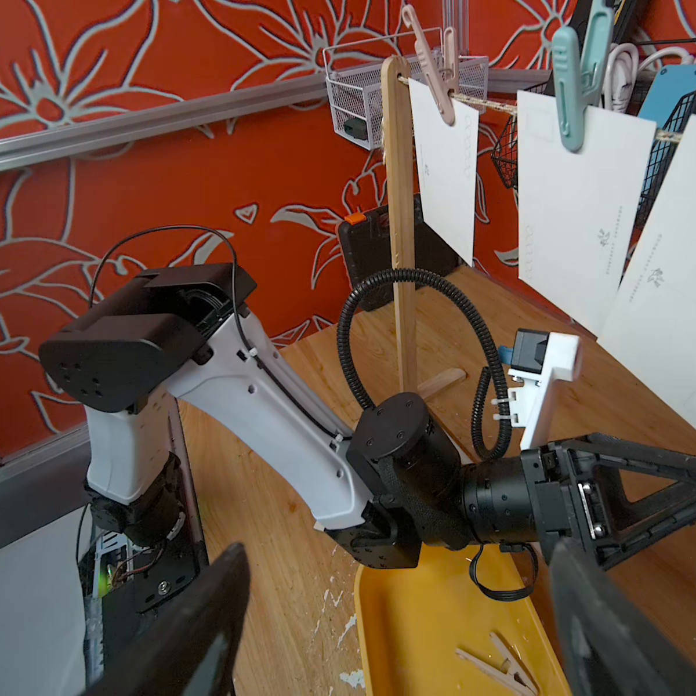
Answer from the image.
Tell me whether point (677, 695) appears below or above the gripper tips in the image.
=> below
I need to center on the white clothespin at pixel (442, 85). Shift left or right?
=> right
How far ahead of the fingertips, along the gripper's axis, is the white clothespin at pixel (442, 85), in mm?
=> about 290mm
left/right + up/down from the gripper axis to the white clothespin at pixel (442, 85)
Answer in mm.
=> right 28mm; up 117mm
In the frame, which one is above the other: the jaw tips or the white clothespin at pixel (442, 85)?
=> the white clothespin at pixel (442, 85)
